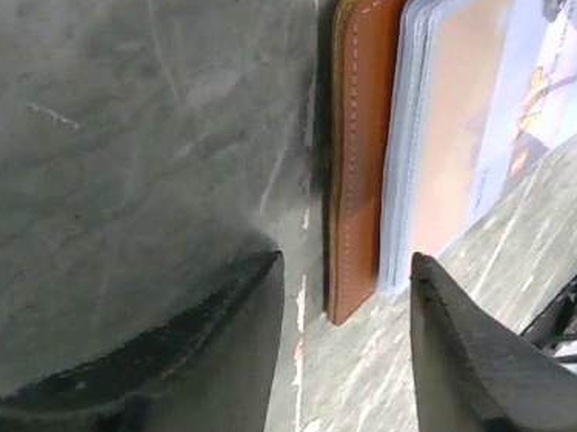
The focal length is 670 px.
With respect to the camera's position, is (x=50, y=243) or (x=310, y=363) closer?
(x=50, y=243)

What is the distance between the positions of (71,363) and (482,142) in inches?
4.39

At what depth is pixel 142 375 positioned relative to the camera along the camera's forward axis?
0.273 ft

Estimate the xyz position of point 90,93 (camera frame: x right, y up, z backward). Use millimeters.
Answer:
(-27, 17, -95)

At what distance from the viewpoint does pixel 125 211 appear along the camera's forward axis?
0.371 ft

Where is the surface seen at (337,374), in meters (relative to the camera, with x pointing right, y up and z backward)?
(0.017, -0.053, -0.223)

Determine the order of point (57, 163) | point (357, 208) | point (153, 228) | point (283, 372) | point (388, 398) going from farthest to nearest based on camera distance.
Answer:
point (388, 398) → point (283, 372) → point (357, 208) → point (153, 228) → point (57, 163)

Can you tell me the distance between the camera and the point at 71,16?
8.7cm

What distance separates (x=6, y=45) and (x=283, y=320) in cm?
10.7

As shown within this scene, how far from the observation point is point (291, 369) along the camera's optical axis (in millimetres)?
196

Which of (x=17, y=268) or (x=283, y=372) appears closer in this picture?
(x=17, y=268)

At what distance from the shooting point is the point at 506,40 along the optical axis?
149 mm

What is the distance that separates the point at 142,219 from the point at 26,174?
2.4 centimetres

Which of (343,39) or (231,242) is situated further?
(231,242)

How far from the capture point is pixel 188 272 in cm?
13.5

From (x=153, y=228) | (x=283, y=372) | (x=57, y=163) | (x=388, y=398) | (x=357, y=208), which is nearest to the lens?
(x=57, y=163)

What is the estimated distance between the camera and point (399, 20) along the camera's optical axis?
0.125m

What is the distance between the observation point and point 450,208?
0.594ft

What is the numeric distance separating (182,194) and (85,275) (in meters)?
0.021

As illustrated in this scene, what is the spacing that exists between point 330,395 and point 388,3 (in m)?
0.149

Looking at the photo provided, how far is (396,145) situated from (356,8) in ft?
0.125

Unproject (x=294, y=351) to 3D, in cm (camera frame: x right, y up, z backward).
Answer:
(0.2, -3.8, -19.0)

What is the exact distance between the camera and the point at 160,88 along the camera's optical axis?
103 mm
